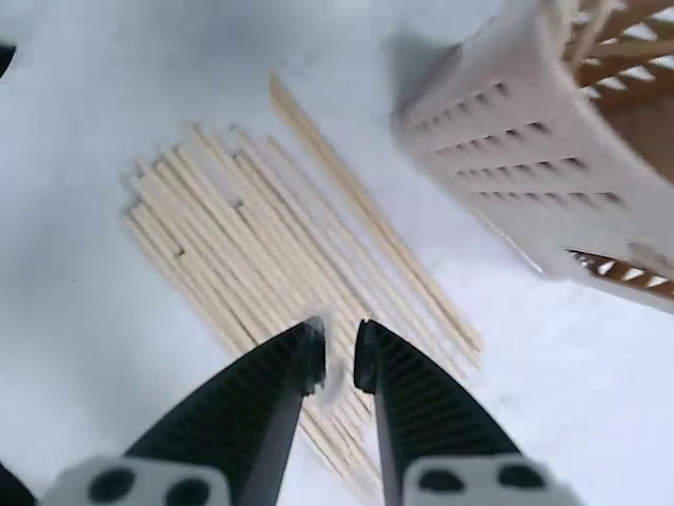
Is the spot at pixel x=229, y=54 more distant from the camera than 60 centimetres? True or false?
false
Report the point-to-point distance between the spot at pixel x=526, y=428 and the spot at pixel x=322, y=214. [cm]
approx. 18.2 centimetres
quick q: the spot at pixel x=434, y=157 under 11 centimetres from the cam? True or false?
false
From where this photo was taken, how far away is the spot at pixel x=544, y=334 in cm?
approx. 28.6 centimetres
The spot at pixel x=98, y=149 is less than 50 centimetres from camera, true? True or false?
true
